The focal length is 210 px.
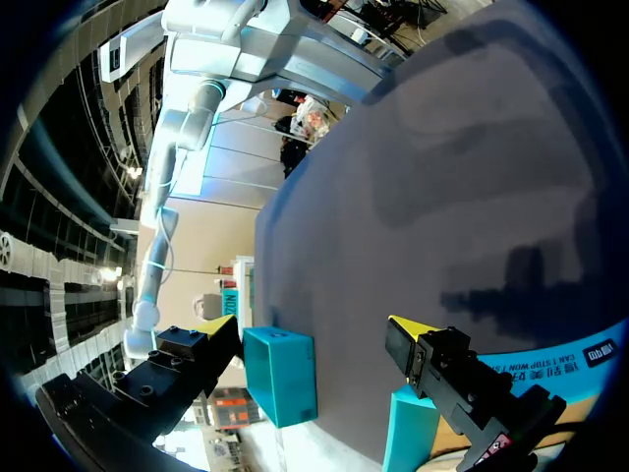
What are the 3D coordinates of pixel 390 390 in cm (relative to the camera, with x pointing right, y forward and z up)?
(15.5, 31.5, -30.1)

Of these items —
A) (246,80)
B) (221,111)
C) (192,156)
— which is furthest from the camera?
(192,156)

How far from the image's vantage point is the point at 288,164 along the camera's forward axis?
8.985ft

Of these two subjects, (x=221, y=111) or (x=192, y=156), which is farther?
(x=192, y=156)

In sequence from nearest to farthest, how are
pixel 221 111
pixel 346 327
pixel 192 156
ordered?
pixel 346 327 < pixel 221 111 < pixel 192 156

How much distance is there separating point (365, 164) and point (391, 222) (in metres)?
0.169

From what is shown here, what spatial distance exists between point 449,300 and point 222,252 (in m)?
2.355

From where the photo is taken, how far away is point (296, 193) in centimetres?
79.2

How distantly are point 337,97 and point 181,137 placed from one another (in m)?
0.683

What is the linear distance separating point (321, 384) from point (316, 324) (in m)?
0.191

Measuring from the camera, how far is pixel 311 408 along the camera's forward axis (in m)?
0.495

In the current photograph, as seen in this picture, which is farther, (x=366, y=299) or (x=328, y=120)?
(x=328, y=120)

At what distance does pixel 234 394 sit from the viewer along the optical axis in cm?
320.7

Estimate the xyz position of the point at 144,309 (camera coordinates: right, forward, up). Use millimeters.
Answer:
(-588, 521, -240)

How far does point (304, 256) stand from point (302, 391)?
0.441 meters

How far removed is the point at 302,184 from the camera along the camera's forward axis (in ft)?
2.473

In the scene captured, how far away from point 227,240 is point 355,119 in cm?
212.6

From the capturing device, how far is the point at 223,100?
2.123 ft

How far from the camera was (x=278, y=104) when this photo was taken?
2734 mm

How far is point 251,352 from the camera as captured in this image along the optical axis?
31.02 inches

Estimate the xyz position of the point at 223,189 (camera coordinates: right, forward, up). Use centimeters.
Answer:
(-108.0, 229.5, 62.1)

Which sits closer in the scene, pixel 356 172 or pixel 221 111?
pixel 356 172

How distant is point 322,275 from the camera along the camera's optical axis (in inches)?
22.66
